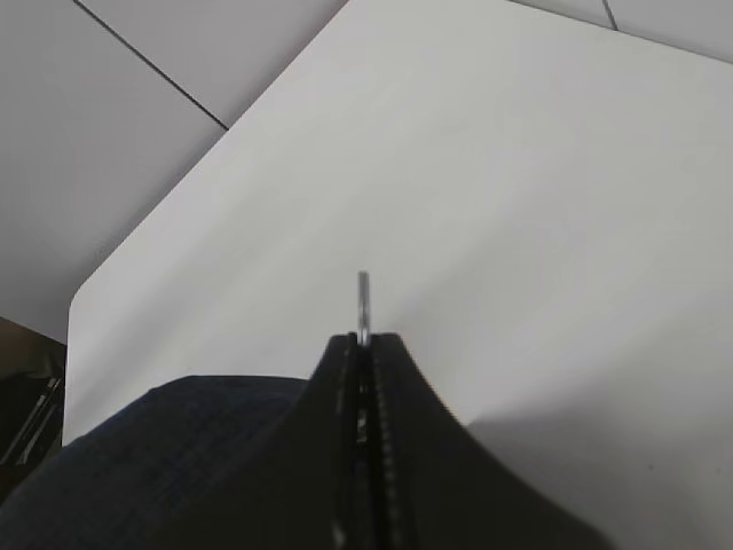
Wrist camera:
the surface at (x=643, y=212) camera depth (meters): 0.308
the surface at (x=315, y=287) camera distance (meters): 0.451
Distance (the surface at (x=315, y=287), the surface at (x=537, y=289)) (meters): 0.189
the surface at (x=206, y=95) depth from viewpoint (meters): 0.703
the surface at (x=206, y=95) ↔ the surface at (x=643, y=212) distance (meters): 0.557
sensor-to-surface at (x=570, y=363) distance (meters): 0.289
the surface at (x=416, y=394) z-depth (meters): 0.091
the surface at (x=537, y=289) z distance from camera (meters): 0.324
